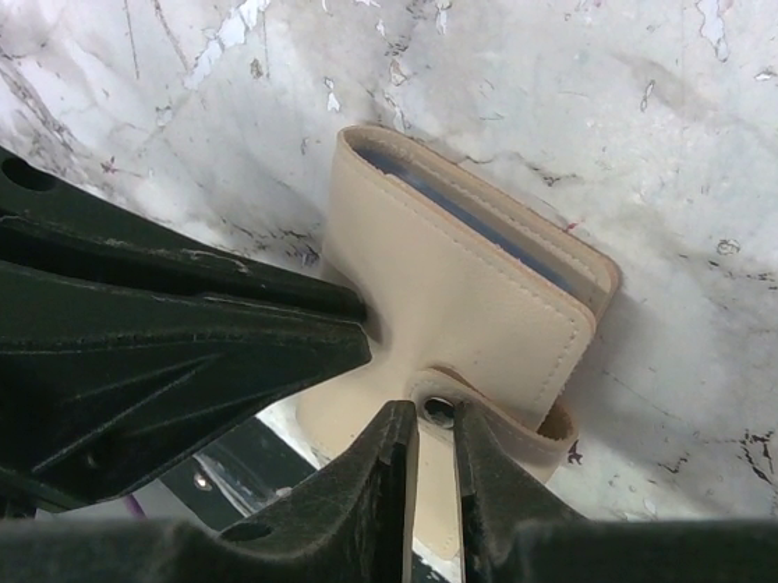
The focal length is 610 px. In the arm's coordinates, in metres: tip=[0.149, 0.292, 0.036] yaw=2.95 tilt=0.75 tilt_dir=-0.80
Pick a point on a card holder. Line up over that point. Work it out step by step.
Card holder: pixel (487, 289)
Spot straight below the gripper: (447, 405)
Gap right in the image ≈ 0.010 m
Gap up in the image ≈ 0.032 m
Image right, in the arm's axes = (cos(yaw), sin(yaw)) = (cos(2.95), sin(2.95)) = (-0.982, 0.190)
Image up, in the arm's axes = (-sin(yaw), cos(yaw)) = (-0.190, -0.982)
Move = gap right * image right + gap up * image up = 0.010 * (-0.982, 0.190) + 0.032 * (-0.190, -0.982) = (-0.016, -0.030) m
New position = tip + move = (0.149, 0.292) + (-0.016, -0.030) = (0.133, 0.262) m
Length of the move = sqrt((-0.016)^2 + (-0.030)^2) = 0.034 m
Lined up already (within 0.02 m)? 0.034 >= 0.02, so no
